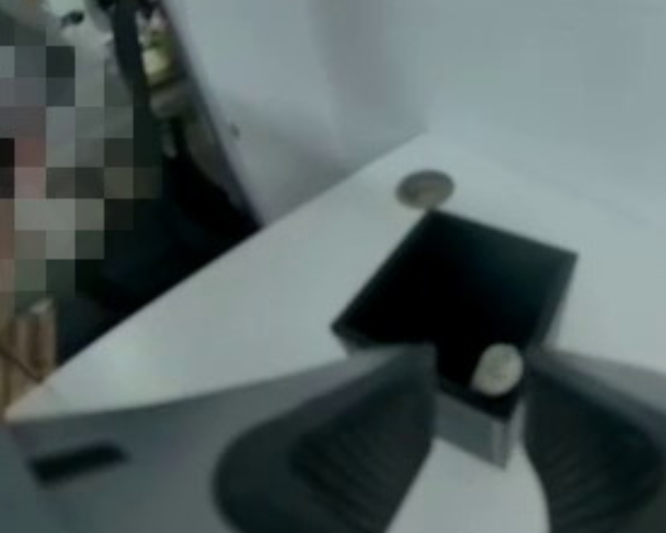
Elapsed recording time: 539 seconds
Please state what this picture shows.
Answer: The picture shows a gripper's two dark fingers over a white surface, on which an open box with a black interior stands.
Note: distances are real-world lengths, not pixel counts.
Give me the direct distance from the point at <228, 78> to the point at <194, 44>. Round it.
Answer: 3 inches
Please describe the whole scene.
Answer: A white surface with a pale wall behind it holds an open, dark-lined rectangular box, with a round greyish disc near the box's far corner. Two dark gripper fingers reach in from the bottom of the view, and a small pale rounded object appears at the near end of the box. The left side of the background is dark and cluttered, and part of it is pixelated.
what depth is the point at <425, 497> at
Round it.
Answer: 8 inches
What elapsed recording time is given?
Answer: 539 seconds
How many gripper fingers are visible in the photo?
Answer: Two gripper fingers are visible.
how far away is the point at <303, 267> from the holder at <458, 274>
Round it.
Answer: 7 inches
